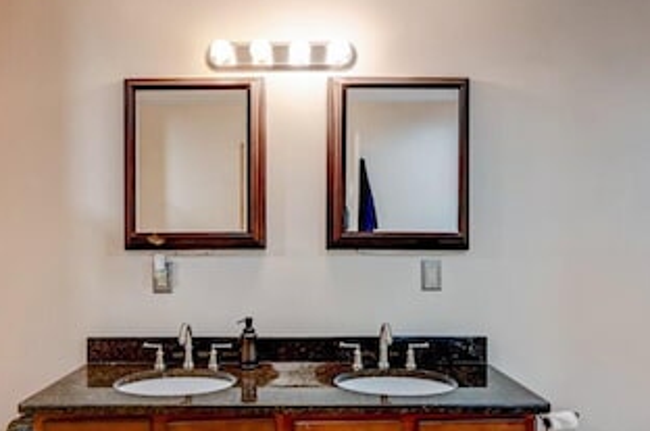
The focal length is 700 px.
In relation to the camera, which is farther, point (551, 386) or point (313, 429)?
point (551, 386)

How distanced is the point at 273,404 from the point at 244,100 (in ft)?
4.05

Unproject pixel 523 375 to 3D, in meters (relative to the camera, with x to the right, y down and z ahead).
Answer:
(0.79, 0.65, 2.82)

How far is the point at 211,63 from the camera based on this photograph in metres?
2.79

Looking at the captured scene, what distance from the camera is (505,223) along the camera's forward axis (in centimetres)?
284

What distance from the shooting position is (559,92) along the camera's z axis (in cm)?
287

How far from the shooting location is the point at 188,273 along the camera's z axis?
2.78 metres

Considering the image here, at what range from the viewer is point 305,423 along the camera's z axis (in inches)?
84.0

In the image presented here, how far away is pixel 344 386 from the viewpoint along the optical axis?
7.73ft

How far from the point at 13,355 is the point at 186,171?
1.02 meters

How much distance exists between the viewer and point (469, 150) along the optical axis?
2.83 meters

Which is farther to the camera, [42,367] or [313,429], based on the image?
[42,367]

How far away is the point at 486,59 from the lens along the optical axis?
113 inches

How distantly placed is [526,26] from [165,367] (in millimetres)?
1949

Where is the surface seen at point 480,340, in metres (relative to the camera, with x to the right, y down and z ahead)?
(0.61, 0.50, 2.77)

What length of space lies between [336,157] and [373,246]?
383 mm

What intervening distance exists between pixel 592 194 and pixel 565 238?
204 mm

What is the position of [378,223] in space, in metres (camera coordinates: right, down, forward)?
(0.21, 0.04, 2.78)

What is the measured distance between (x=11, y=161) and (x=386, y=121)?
1511 millimetres

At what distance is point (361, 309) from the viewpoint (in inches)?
110
